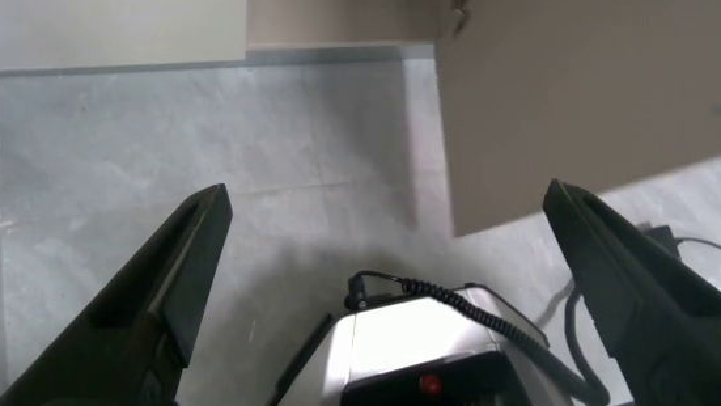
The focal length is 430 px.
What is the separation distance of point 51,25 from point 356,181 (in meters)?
0.557

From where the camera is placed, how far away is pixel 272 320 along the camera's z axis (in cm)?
78.6

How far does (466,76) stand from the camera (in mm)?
805

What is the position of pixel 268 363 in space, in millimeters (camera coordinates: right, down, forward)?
(-167, 293, 767)

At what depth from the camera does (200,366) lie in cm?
73.4

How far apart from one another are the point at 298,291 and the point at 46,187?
0.479m

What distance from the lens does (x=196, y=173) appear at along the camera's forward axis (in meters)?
0.810

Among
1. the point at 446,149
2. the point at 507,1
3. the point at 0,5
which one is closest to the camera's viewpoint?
the point at 0,5

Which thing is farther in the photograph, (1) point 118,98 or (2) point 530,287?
(2) point 530,287

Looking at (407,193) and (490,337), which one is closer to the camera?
(490,337)

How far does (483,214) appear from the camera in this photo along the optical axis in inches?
30.85

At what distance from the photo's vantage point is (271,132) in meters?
0.868

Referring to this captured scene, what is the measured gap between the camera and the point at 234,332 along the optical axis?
0.764 metres

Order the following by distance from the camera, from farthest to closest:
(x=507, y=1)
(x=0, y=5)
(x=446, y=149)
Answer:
(x=446, y=149), (x=507, y=1), (x=0, y=5)

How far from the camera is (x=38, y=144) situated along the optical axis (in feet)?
2.436

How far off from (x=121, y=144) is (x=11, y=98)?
0.194 metres

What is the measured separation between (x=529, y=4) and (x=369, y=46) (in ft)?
1.031

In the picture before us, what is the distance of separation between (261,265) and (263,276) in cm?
2.3

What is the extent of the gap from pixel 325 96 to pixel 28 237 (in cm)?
60.4

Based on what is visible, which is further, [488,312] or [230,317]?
[230,317]

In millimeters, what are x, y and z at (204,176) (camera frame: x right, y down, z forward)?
(-296, -51, 810)

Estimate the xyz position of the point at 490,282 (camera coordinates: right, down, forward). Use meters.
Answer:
(0.282, 0.173, 0.922)

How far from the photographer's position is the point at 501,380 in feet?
2.031
